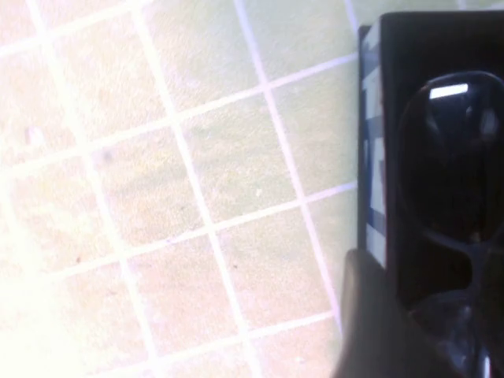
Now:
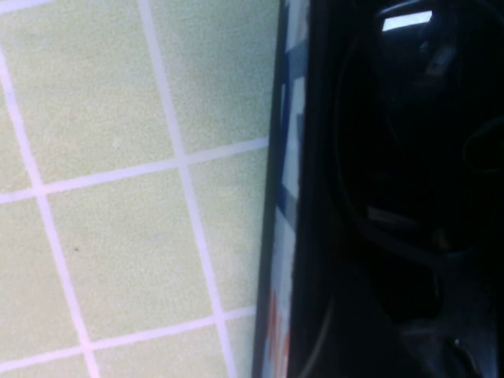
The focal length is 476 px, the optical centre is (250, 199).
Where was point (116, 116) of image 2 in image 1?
[257, 175]
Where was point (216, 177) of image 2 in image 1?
[326, 210]
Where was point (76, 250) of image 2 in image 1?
[235, 267]
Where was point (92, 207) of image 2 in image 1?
[244, 237]
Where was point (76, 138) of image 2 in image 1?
[232, 192]
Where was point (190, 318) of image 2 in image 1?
[316, 312]
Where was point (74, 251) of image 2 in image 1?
[234, 268]
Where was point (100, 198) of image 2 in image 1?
[249, 231]
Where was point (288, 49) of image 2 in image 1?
[367, 117]
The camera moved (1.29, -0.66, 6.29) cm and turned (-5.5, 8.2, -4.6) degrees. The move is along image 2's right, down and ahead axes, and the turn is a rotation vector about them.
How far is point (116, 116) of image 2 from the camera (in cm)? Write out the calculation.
Same point in image 1: (257, 175)
Lens distortion: small
Without the rotation = (257, 175) rotated by (5.5, -8.2, 4.6) degrees = (192, 126)
Parallax in x = 192 - 116 = 76 px
Pixels from centre = 192 - 250 = -58 px
Depth = (focal length · move right - pixels from centre · move ahead) / parallax = (476 · 1.29 - (-58) · 6.29) / 76 = (614.04 - (-364.82)) / 76 = 978.86 / 76 = 12.9 cm
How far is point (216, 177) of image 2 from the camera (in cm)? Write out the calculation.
Same point in image 1: (326, 210)
Lens distortion: small
Without the rotation = (326, 210) rotated by (5.5, -8.2, 4.6) degrees = (258, 168)
Parallax in x = 258 - 216 = 42 px
Pixels from centre = 258 - 250 = 8 px
Depth = (focal length · move right - pixels from centre · move ahead) / parallax = (476 · 1.29 - 8 · 6.29) / 42 = (614.04 - 50.32) / 42 = 563.72 / 42 = 13.4 cm
